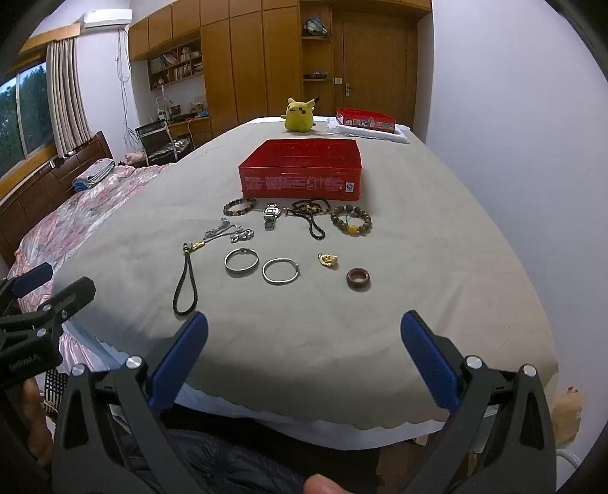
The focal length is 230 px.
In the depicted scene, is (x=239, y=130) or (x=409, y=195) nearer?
(x=409, y=195)

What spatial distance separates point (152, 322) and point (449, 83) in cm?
233.6

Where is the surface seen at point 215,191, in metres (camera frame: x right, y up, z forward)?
(-0.212, 0.136, 0.512)

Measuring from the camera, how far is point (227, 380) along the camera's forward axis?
21.5 cm

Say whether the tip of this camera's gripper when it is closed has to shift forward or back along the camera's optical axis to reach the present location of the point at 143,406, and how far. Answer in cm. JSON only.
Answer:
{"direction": "back", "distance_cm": 8.6}

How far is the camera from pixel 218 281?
0.300m

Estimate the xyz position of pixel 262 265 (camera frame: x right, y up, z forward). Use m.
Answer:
(-0.060, -0.022, 0.323)

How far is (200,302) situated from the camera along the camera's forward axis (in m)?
0.272

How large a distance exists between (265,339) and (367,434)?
158 mm

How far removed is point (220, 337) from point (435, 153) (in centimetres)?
237.0

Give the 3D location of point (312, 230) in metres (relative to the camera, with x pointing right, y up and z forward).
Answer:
(0.012, 0.030, 0.379)

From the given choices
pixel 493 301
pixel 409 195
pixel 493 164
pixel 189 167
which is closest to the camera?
pixel 493 301

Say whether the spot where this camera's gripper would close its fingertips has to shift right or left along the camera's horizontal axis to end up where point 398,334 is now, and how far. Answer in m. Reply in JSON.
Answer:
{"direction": "right", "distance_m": 0.102}

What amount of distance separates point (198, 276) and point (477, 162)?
1.657 metres

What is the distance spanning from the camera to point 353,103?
2.484 m

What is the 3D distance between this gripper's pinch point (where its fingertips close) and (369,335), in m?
0.139

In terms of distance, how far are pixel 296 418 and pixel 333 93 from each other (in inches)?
110.91

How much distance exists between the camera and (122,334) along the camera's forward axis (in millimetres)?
250

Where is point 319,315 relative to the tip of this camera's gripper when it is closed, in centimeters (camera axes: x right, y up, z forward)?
(1.5, -3.8, 12.8)

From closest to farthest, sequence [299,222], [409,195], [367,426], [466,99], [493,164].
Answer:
1. [367,426]
2. [299,222]
3. [409,195]
4. [493,164]
5. [466,99]

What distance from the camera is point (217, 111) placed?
222.0cm

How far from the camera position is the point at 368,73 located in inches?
86.00

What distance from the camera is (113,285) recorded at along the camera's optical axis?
29.3cm

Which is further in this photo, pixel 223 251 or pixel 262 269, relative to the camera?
pixel 223 251

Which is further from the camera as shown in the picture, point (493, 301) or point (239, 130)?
point (239, 130)

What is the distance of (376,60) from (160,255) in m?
3.079

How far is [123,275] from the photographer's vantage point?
30.9 cm
